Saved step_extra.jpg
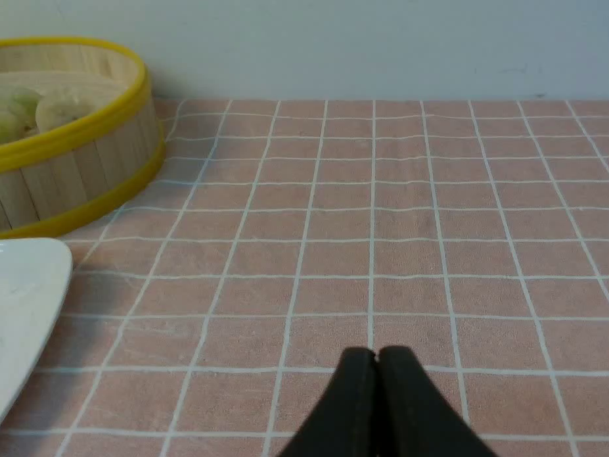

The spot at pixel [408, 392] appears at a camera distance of 92 mm.
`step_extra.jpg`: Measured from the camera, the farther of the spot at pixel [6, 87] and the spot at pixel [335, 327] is the spot at pixel [6, 87].
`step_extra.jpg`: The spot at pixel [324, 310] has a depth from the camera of 357 mm.
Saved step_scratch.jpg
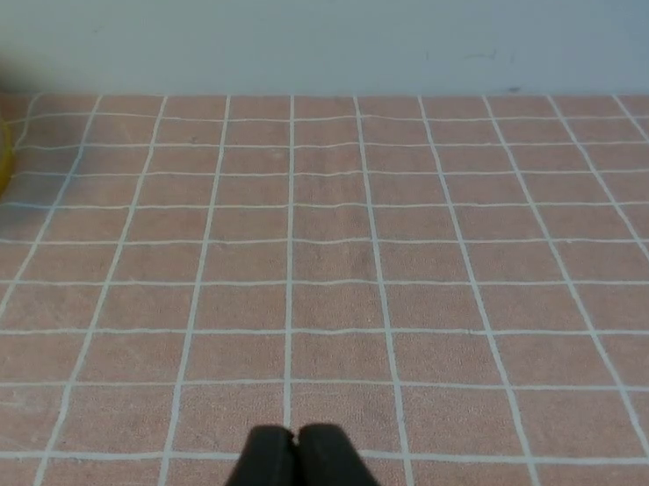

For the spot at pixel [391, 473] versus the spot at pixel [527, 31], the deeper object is the spot at pixel [527, 31].
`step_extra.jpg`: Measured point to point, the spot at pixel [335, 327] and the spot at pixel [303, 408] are 58 mm apart.
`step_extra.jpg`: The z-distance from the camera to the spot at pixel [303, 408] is 299 mm.
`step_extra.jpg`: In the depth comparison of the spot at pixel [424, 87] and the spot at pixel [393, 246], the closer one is the spot at pixel [393, 246].
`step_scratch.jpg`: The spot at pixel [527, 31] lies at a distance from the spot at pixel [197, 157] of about 257 mm.
